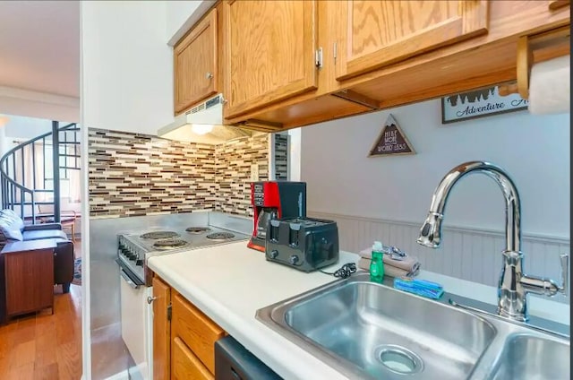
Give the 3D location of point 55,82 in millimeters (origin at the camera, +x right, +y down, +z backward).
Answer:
(-2482, -1157, -2949)

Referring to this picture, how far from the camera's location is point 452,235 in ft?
6.93

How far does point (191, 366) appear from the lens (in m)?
0.88

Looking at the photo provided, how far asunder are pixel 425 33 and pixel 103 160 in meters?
1.59

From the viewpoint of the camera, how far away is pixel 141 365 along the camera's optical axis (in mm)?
1310

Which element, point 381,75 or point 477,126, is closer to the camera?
point 381,75

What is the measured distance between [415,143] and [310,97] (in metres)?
1.75

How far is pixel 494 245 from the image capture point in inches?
75.0

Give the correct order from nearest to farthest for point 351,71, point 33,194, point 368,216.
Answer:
point 351,71
point 368,216
point 33,194

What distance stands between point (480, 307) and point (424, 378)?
24cm

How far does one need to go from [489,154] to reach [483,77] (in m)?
1.47

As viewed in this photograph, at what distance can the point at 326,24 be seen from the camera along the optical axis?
2.84 feet

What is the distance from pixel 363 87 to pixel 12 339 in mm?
3007

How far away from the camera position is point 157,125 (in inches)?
66.2

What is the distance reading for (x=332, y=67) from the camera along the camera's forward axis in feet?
2.83

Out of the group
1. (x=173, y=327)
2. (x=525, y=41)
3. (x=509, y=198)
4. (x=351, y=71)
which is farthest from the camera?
(x=173, y=327)

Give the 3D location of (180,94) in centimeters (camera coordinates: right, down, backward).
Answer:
(-65, -58, -168)

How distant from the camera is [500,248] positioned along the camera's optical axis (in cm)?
187

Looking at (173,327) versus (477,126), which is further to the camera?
(477,126)

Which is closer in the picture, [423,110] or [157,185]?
[157,185]

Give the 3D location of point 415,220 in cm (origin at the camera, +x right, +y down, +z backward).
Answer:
(110, 26, -234)

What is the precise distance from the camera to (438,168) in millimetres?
2244

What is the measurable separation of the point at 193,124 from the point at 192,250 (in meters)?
0.59
